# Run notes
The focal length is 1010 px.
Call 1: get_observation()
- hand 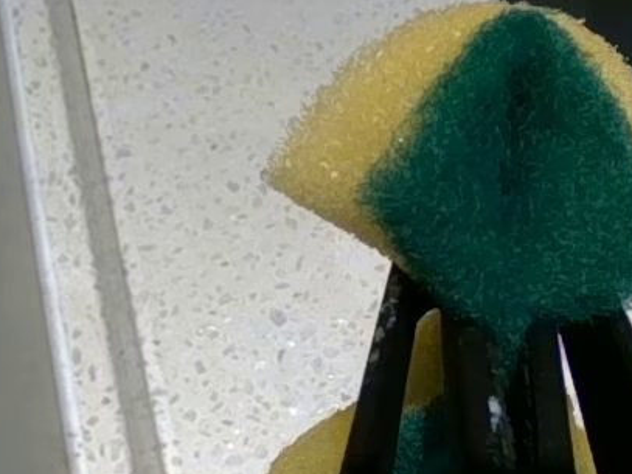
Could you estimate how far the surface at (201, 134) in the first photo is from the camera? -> 36.3 cm
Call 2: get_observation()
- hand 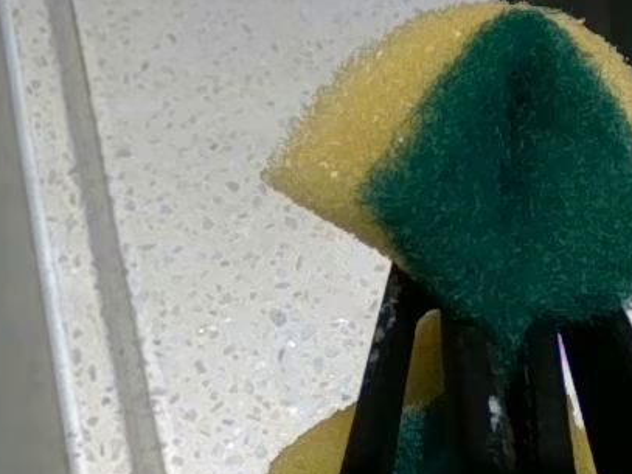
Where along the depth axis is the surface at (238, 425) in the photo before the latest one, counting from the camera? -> 30.8 cm
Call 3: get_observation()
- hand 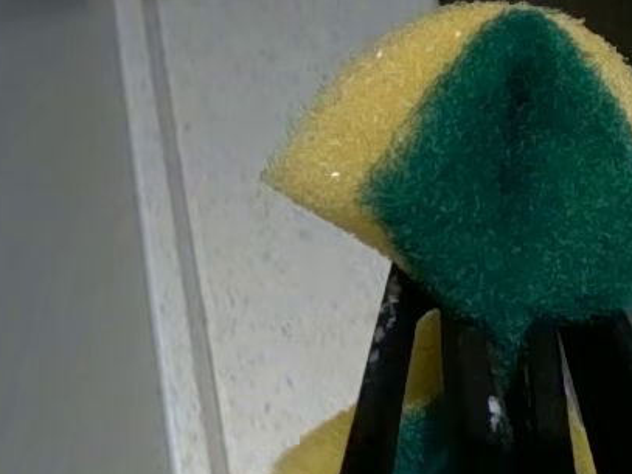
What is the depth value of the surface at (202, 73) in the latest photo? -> 57.4 cm
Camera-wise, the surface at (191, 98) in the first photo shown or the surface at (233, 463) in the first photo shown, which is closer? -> The surface at (233, 463) in the first photo shown
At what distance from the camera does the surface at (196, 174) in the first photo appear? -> 35.4 cm
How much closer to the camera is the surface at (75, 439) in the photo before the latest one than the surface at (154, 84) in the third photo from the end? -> 7.2 cm
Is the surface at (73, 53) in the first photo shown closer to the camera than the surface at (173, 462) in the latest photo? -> Yes
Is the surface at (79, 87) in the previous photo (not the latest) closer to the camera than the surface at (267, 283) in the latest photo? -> Yes
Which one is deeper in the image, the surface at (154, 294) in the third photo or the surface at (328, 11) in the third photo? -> The surface at (328, 11) in the third photo
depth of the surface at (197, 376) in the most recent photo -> 46.5 cm
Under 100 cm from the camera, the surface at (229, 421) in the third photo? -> Yes
